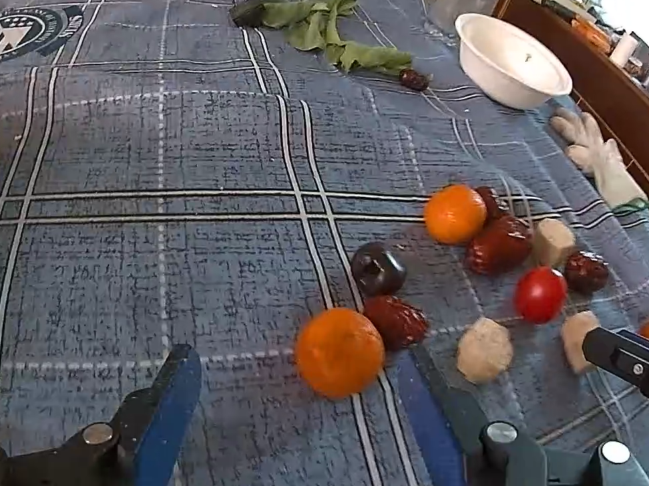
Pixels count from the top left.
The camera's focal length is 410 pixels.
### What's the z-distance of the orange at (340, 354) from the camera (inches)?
Roughly 5.5in.

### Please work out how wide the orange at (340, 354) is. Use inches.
Roughly 1.3in.

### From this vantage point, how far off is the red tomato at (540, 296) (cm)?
Roughly 18.8cm.

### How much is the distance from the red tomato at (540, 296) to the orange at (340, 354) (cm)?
Roughly 12.3cm.

